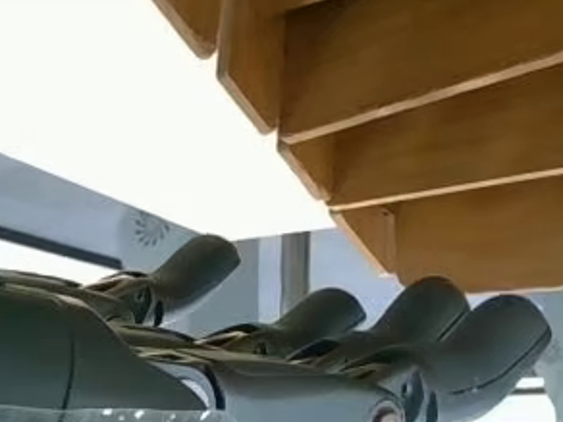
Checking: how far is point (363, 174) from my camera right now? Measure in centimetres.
20.8 centimetres
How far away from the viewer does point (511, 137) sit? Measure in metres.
0.188 metres
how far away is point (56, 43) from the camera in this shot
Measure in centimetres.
38.7 centimetres
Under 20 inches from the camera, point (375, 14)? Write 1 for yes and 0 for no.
1
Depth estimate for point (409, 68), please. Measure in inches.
7.1 inches
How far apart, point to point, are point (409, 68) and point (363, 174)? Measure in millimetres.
36 millimetres
